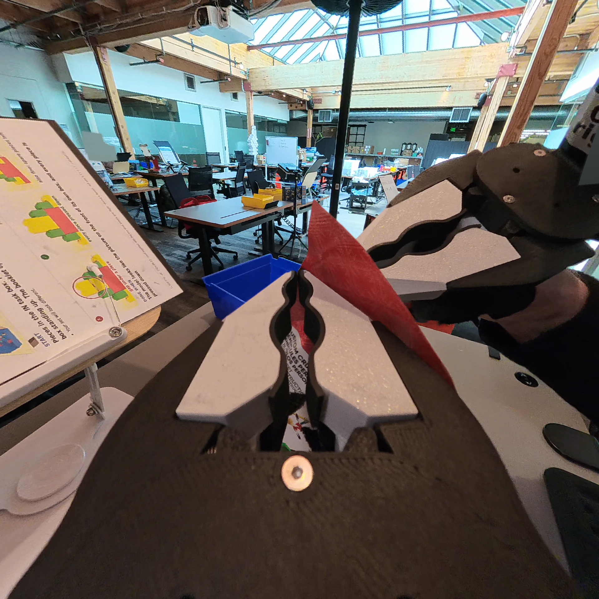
Need the closer of the red-sided printed plastic pouch at (350,275) and the blue plastic bin at (240,285) to the camera.
a. the blue plastic bin b. the red-sided printed plastic pouch
b
Assess if the surface at (497,46) is at a larger distance from the camera than the surface at (20,363).
a. Yes b. No
a
How far away from the viewer does the surface at (516,23) sit?
a. 86.6 inches b. 180.5 inches
b
What's the depth of the surface at (135,21) in this frame?
a. 97.3 inches b. 167.4 inches
b
Next: the surface at (25,554) or the surface at (296,254), which is closer to the camera?
a. the surface at (25,554) b. the surface at (296,254)
a
How far away does the surface at (528,414) sit from the point where this was shot?
a. 30.7 inches b. 16.0 inches
b
What is the direct line distance between the blue plastic bin at (240,285) and the red-sided printed plastic pouch at (350,275)?
a. 43.0 inches b. 21.6 inches
b
